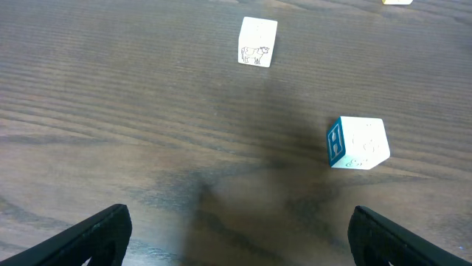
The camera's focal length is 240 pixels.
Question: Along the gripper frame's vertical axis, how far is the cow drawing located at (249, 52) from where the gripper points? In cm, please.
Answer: Up by 4.3 centimeters.

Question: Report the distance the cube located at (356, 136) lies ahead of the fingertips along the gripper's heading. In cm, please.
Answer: About 7.7 centimeters.

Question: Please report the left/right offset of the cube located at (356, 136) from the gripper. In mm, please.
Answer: Right by 83 millimeters.

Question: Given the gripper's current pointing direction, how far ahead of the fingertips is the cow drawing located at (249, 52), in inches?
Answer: About 6.0 inches.

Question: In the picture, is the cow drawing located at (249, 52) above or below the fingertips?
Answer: Above.

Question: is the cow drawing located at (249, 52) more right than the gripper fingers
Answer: Yes.

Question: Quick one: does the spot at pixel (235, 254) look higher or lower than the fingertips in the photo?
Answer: Lower.

